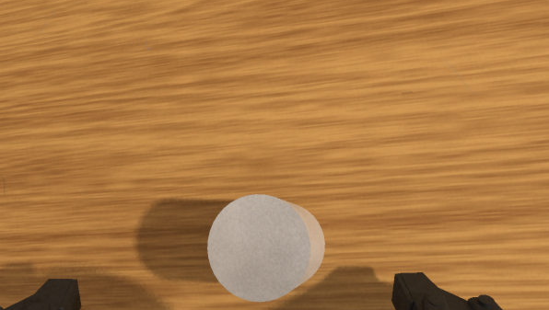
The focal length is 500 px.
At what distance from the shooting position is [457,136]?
19.3cm

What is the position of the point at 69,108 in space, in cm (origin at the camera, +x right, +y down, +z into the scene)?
(-9.6, -2.2, 22.8)

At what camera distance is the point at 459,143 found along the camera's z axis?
0.631ft

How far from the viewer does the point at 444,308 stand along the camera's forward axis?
0.493ft

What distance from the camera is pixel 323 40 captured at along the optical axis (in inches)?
8.23

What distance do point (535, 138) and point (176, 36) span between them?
15.1 cm

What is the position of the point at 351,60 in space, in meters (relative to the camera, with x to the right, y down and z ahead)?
(0.031, -0.039, 0.205)

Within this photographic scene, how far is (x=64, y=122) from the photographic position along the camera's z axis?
0.228 metres

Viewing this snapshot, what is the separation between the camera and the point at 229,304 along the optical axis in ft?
0.656

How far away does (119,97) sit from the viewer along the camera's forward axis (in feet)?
0.735

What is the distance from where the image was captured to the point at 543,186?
0.606ft

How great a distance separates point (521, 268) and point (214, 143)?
125 millimetres
